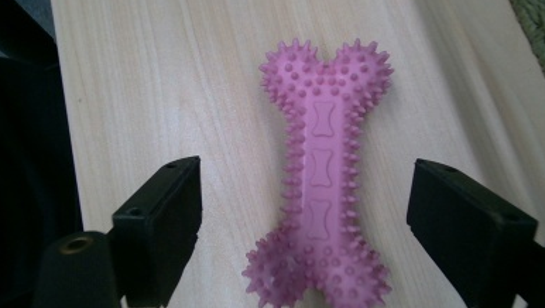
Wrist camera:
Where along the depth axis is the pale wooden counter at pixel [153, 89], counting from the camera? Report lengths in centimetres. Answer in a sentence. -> The pale wooden counter at pixel [153, 89] appears at a camera distance of 17.1 centimetres.
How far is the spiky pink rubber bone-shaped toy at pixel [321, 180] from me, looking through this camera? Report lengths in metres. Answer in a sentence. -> The spiky pink rubber bone-shaped toy at pixel [321, 180] is at a depth of 0.125 metres.
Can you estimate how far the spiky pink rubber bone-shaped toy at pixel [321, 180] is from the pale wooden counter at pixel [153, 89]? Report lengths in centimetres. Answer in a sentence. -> Between the pale wooden counter at pixel [153, 89] and the spiky pink rubber bone-shaped toy at pixel [321, 180], the distance is 10.8 centimetres.
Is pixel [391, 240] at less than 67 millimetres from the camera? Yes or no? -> no
